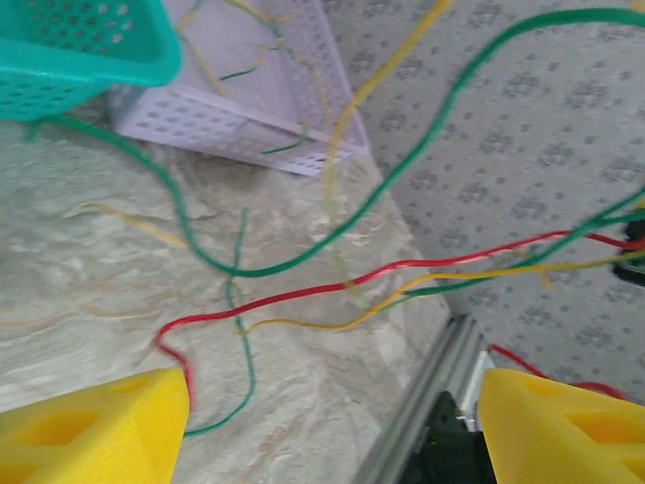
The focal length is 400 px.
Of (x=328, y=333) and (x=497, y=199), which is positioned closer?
(x=328, y=333)

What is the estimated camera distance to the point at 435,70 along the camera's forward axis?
0.63 meters

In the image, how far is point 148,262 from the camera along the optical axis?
28.7 cm

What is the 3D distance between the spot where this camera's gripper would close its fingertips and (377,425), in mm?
356

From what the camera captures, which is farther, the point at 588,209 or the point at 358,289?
the point at 588,209

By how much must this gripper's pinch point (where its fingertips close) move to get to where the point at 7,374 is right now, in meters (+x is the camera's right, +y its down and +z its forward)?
(-0.169, 0.034, 0.112)

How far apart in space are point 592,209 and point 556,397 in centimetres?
61.3

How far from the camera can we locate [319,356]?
38.3 centimetres

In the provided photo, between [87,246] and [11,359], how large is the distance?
0.258 feet

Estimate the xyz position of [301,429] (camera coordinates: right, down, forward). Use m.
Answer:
(-0.022, 0.158, 0.335)

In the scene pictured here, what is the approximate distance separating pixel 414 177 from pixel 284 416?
48.9cm

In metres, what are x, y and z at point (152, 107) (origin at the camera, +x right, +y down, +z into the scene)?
(-0.124, -0.096, 0.279)

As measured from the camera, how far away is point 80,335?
236 millimetres

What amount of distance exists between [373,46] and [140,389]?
698mm

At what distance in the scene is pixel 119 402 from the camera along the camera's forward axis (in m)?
0.07

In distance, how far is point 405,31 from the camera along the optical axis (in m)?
0.63

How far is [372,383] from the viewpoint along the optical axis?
429 millimetres

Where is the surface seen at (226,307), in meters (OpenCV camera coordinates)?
(-0.083, 0.053, 0.324)

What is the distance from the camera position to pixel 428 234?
71.3 cm

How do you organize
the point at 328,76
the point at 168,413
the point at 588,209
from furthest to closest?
the point at 588,209, the point at 328,76, the point at 168,413

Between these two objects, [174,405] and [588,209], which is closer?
[174,405]

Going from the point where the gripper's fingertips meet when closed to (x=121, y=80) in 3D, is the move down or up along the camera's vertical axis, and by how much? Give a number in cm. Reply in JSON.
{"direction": "up", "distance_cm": 11.8}

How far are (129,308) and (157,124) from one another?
0.457 ft

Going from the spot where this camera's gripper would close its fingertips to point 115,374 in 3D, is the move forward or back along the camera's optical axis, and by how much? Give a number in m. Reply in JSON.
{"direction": "forward", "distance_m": 0.150}

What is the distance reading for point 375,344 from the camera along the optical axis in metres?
0.46

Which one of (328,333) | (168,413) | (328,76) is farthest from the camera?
(328,76)

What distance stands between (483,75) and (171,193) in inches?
19.80
